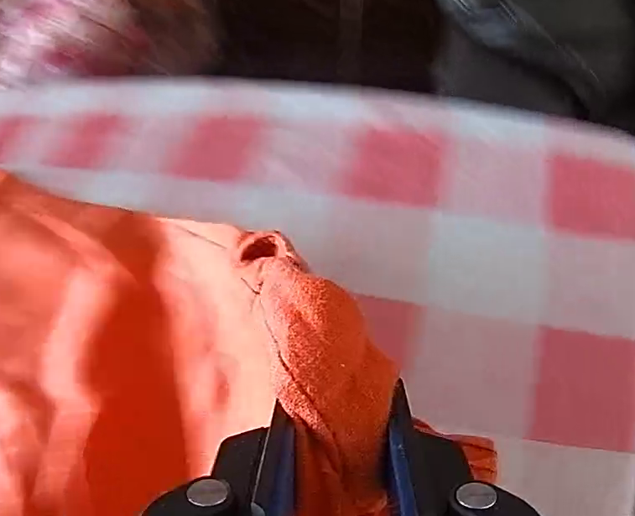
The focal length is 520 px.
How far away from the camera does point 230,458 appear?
96 mm

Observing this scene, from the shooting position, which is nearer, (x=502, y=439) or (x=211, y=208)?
(x=502, y=439)

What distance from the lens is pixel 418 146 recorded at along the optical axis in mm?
281

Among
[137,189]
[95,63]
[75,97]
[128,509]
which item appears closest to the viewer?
[128,509]

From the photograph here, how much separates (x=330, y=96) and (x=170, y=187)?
0.369 feet

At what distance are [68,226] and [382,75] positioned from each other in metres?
0.88

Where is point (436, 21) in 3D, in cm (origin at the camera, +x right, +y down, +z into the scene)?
(22.3, -45.2, 89.9)

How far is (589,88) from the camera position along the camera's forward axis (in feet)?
1.31

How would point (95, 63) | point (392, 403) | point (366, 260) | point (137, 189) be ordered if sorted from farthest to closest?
point (95, 63)
point (137, 189)
point (366, 260)
point (392, 403)

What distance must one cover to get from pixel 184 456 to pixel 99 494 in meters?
0.04

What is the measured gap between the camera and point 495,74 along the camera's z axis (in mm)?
421

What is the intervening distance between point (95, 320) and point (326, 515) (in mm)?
177

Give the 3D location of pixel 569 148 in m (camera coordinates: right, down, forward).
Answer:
(0.141, -0.063, 0.264)

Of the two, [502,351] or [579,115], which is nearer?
[502,351]

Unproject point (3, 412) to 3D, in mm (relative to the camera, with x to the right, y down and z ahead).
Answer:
(-165, 79, 227)

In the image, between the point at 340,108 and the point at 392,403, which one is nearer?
the point at 392,403

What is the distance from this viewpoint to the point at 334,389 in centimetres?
11.9

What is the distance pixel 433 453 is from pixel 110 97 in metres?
0.36

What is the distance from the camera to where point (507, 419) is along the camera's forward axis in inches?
7.78

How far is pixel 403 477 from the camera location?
3.50 inches

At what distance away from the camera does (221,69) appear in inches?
46.00

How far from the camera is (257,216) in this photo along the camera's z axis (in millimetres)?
274

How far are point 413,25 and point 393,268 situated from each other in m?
0.82
